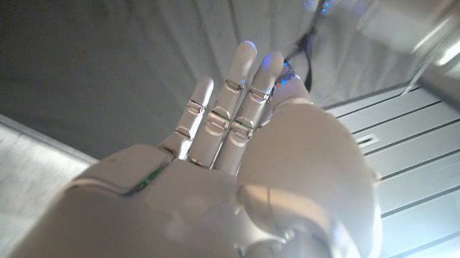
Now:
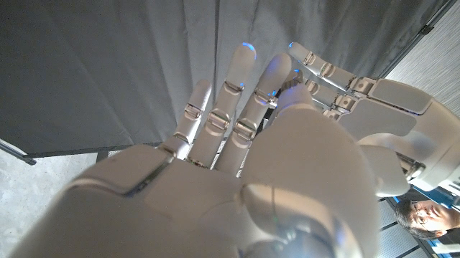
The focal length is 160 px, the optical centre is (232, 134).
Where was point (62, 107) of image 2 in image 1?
[127, 129]
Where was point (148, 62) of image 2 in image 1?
[178, 70]
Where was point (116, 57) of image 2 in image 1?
[153, 74]
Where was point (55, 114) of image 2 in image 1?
[125, 136]
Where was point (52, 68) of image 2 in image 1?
[113, 99]
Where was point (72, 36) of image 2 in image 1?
[118, 67]
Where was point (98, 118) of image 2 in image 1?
[153, 132]
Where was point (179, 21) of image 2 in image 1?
[195, 18]
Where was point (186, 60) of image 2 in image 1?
[210, 55]
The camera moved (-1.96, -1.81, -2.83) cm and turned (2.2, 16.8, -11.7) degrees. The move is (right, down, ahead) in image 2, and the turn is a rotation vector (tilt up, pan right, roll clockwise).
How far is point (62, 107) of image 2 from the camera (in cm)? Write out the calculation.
Match in image 1: (127, 129)
Lens distortion: small
With the camera's turn undone = (127, 129) rotated by (-2.2, -16.8, 11.7) degrees = (46, 101)
Parallax in x = 46 - 62 = -16 px
Pixels from centre = 46 - 232 = -186 px
Depth = (focal length * move right - pixels from centre * move ahead) / parallax = (160 * (-1.96) - (-186) * (-2.83)) / (-16) = (-313.6 - 526.38) / (-16) = -839.98 / (-16) = 52.5 cm
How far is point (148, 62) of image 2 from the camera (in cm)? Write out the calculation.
Match in image 1: (178, 70)
Lens distortion: small, but non-square pixels can throw off triangulation
Depth ≈ 47.4 cm
